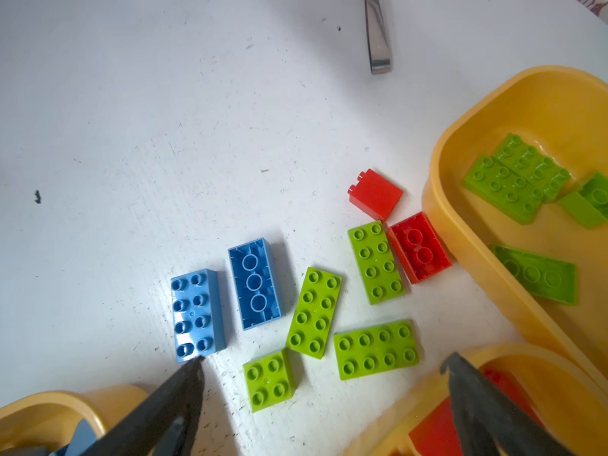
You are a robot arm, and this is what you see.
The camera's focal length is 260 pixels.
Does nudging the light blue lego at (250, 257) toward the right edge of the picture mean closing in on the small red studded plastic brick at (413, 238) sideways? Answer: yes
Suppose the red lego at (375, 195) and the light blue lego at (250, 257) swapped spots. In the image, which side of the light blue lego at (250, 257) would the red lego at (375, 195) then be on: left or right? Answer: left
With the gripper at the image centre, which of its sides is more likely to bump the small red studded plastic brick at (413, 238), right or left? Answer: right
